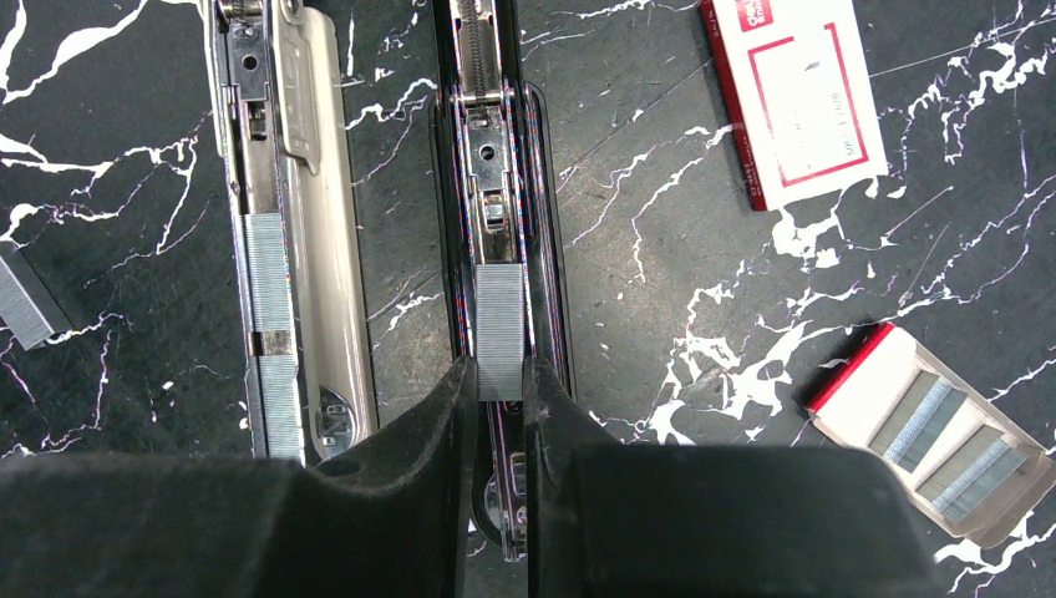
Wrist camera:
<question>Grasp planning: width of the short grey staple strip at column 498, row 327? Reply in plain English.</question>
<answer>About 1.3 centimetres, judging by the image.</answer>
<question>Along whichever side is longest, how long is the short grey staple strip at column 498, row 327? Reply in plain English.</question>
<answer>close to 3.7 centimetres</answer>
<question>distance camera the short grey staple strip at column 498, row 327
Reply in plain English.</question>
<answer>About 14.7 centimetres.</answer>
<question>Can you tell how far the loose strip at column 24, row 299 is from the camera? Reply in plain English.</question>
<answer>17.8 centimetres or so.</answer>
